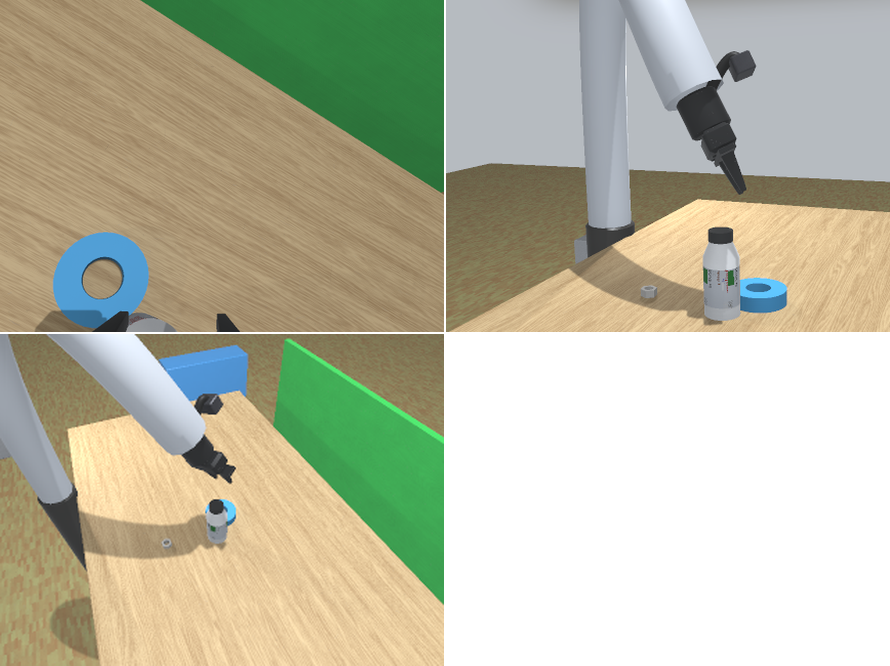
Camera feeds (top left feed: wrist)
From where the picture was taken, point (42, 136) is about 27 cm away.
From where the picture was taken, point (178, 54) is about 37 cm away.
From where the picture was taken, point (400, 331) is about 34 cm away.
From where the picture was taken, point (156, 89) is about 34 cm away.
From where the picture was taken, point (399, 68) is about 52 cm away.
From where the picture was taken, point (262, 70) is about 62 cm away.
